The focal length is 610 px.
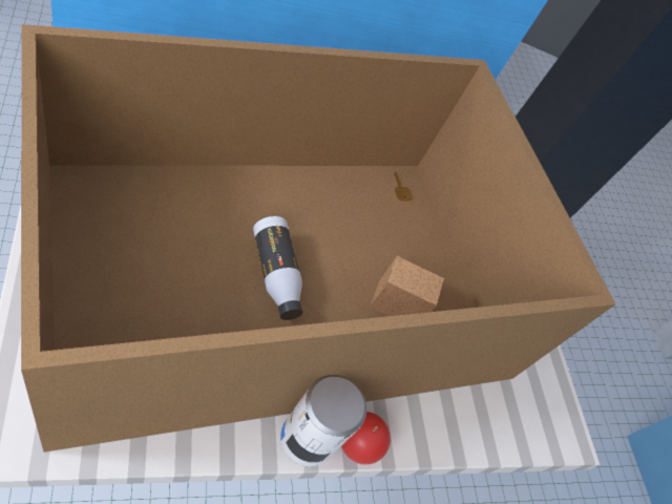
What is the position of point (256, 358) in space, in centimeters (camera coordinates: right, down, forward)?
(-7.3, 9.8, 56.0)

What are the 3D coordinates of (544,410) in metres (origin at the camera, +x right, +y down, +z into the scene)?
(0.288, 0.218, 0.852)

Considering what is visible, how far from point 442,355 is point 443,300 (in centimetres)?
21.6

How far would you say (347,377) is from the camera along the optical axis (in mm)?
673

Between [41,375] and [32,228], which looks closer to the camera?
[41,375]

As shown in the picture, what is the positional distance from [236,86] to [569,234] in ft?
1.487

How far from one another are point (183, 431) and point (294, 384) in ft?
0.482

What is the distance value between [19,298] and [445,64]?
24.74 inches

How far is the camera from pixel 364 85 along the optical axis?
0.849 m

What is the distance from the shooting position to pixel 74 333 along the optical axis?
27.87 inches

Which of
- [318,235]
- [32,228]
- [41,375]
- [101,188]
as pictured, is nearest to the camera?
[41,375]

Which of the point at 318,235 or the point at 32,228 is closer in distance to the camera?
the point at 32,228

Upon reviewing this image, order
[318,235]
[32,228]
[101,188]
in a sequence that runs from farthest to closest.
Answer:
[318,235]
[101,188]
[32,228]

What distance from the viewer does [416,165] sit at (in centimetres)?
104.2

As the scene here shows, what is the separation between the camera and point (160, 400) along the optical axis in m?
0.590

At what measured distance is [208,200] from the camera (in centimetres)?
87.2

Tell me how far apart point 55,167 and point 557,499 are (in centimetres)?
155.5

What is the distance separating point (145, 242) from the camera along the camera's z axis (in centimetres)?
80.3

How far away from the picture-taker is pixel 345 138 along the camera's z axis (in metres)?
0.934

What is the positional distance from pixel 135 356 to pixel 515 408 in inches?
21.57

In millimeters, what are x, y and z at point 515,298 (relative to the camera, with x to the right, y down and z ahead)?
(241, 63, 830)

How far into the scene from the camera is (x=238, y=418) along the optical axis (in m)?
0.702
